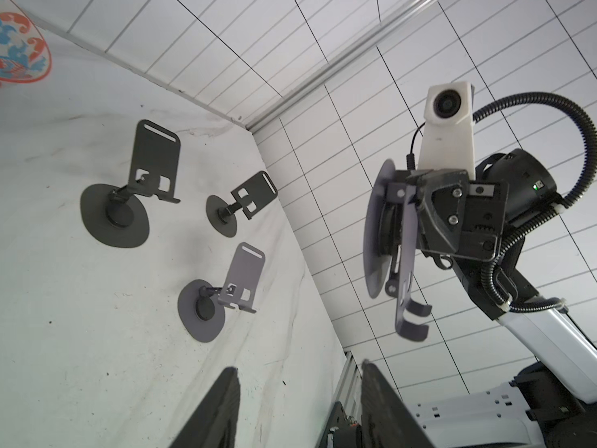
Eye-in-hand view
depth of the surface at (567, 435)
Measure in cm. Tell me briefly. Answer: It's 35.6 centimetres away.
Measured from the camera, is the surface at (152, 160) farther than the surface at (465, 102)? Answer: yes
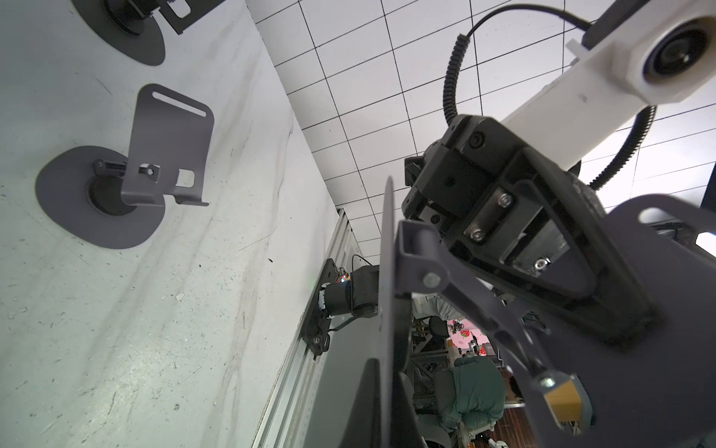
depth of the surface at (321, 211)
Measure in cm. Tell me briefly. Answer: It's 63.8 centimetres away.
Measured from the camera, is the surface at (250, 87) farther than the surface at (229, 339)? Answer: yes
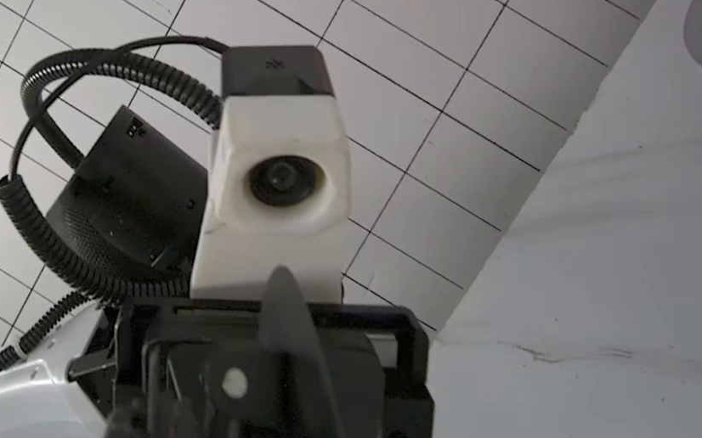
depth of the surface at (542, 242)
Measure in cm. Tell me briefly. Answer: It's 67.2 centimetres away.
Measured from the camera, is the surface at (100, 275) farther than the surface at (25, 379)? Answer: no
